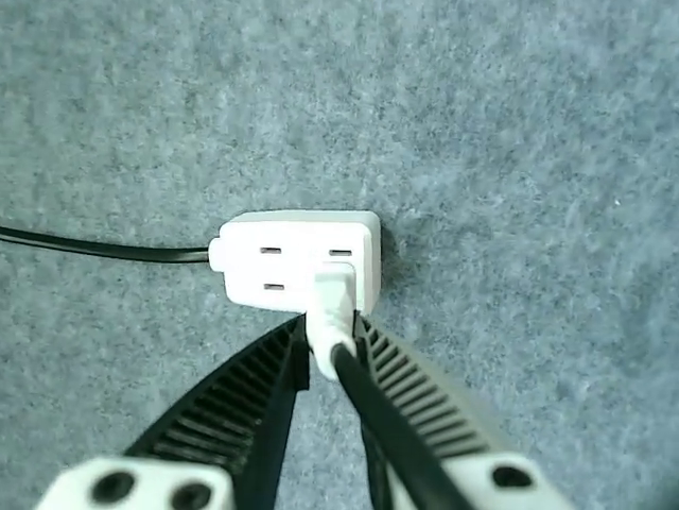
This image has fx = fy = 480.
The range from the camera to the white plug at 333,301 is 5 inches.
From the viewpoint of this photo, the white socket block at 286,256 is 6 inches away.
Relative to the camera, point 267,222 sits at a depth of 6 inches.
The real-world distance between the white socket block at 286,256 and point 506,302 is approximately 3 inches.
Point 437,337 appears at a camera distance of 7 inches.
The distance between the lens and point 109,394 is 8 inches.
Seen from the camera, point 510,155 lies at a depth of 6 inches.
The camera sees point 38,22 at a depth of 6 inches.
